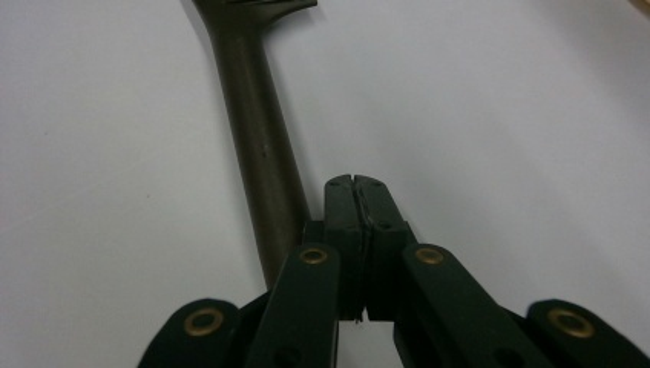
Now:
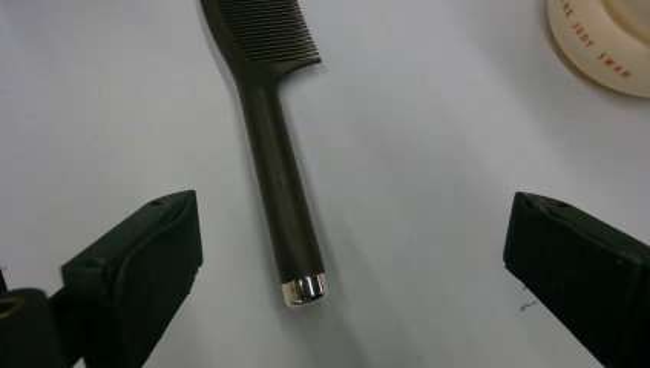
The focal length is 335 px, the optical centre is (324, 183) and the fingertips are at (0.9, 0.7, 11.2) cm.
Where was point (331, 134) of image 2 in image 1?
[333, 94]
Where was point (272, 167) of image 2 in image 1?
[253, 134]
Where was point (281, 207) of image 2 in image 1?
[265, 186]
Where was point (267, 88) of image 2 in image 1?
[247, 35]
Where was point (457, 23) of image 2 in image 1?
out of view
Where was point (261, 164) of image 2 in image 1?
[240, 131]
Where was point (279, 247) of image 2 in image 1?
[264, 243]
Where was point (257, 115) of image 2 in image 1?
[235, 68]
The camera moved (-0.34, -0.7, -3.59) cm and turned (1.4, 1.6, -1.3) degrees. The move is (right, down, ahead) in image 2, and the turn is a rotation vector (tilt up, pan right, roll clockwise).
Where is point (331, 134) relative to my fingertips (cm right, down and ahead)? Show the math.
Same point in image 1: (333, 94)
Lens distortion: small
Without the rotation = (333, 94) rotated by (-1.4, -1.6, 1.3) degrees = (326, 103)
Shift in y = 103 - 134 = -31 px
Pixels from centre = 103 - 183 = -80 px
Depth = (focal length * move down - pixels from centre * move ahead) / shift = (335 * (-0.7) - (-80) * (-3.59)) / (-31) = (-234.5 - 287.2) / (-31) = -521.7 / (-31) = 16.8 cm
Right of the camera = (x - centre x) * depth / focal length = (331 - 324) * 16.8 / 335 = 0.4 cm
Down from the camera = (y - centre y) * depth / focal length = (134 - 183) * 16.8 / 335 = -2.5 cm
Offset = (right, down, depth) - fingertips = (0.4, -2.5, 16.8) - (0.9, 0.7, 11.2) = (-0.5, -3.2, 5.6) cm
Is that point where the fingertips would close? no
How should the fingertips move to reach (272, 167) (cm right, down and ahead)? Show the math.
Same point in image 1: (253, 134)
Lens distortion: small
Without the rotation = (253, 134) rotated by (-1.4, -1.6, 1.3) degrees = (244, 140)
Shift in x = 244 - 272 = -28 px
Pixels from centre = 244 - 324 = -80 px
Depth = (focal length * move right - pixels from centre * move ahead) / shift = (335 * (-0.34) - (-80) * (-3.59)) / (-28) = (-113.9 - 287.2) / (-28) = -401.1 / (-28) = 14.3 cm
Right of the camera = (x - centre x) * depth / focal length = (272 - 324) * 14.3 / 335 = -2.2 cm
Down from the camera = (y - centre y) * depth / focal length = (167 - 183) * 14.3 / 335 = -0.7 cm
Offset = (right, down, depth) - fingertips = (-2.2, -0.7, 14.3) - (0.9, 0.7, 11.2) = (-3.1, -1.4, 3.1) cm
Is that point where the fingertips would close? no
